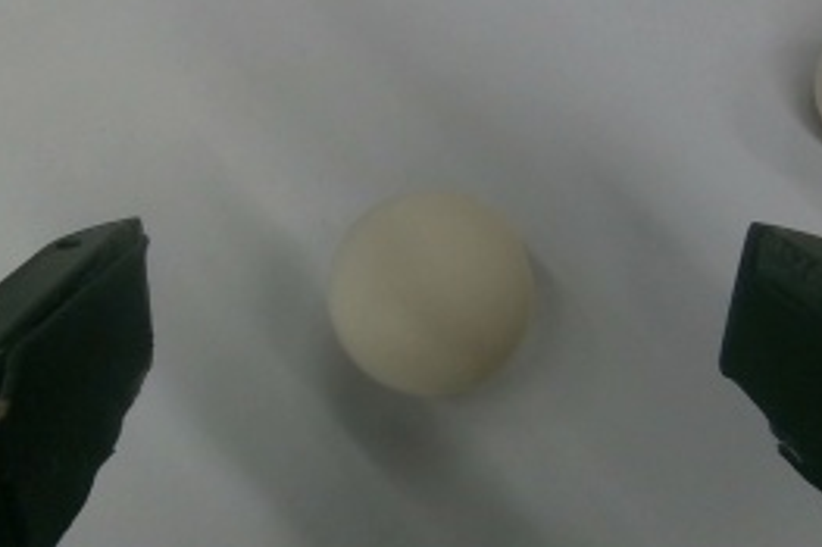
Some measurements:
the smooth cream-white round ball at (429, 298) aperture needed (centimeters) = 3.8
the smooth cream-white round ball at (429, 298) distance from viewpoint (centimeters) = 12.0
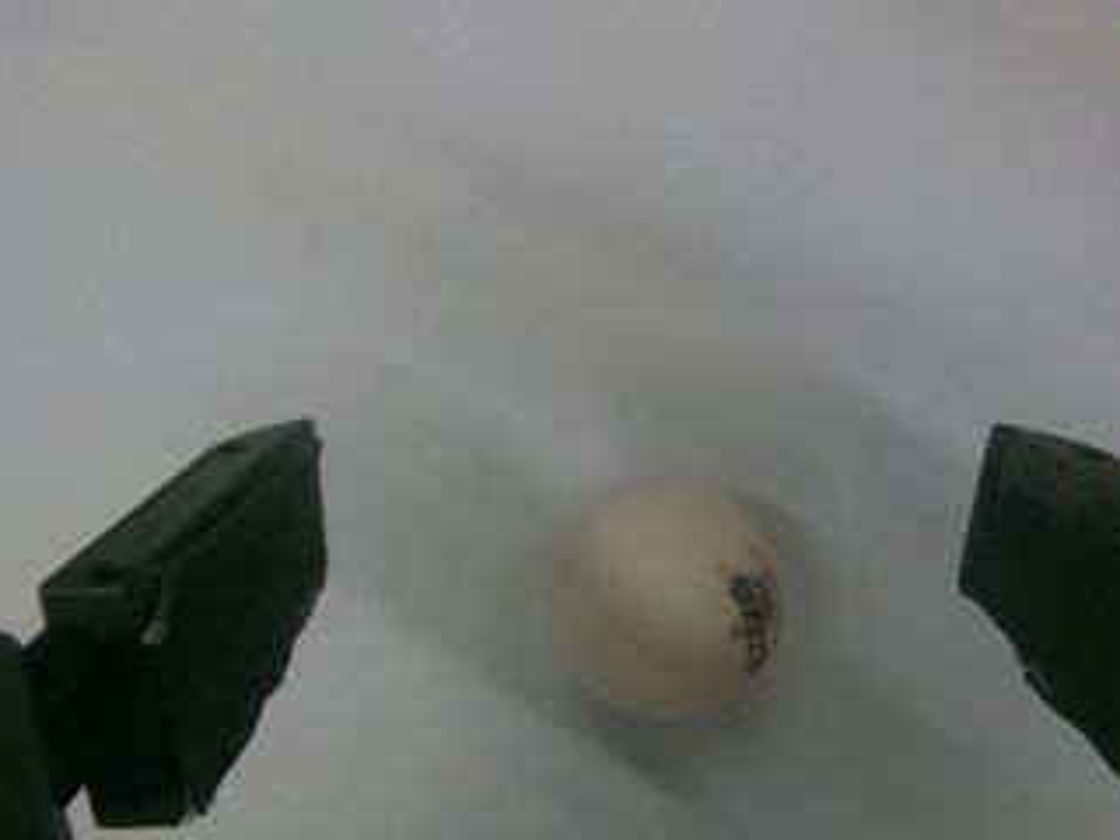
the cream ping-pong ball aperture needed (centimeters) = 3.6
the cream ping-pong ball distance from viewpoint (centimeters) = 11.6
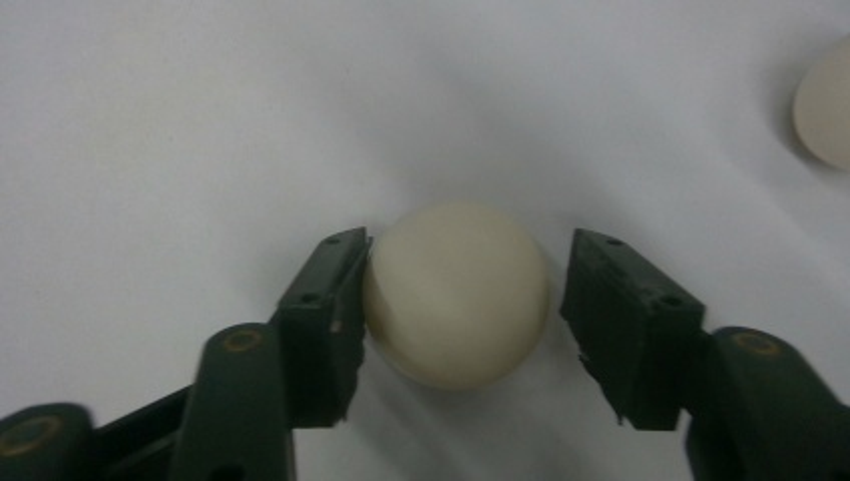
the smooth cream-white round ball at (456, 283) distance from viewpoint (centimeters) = 8.1
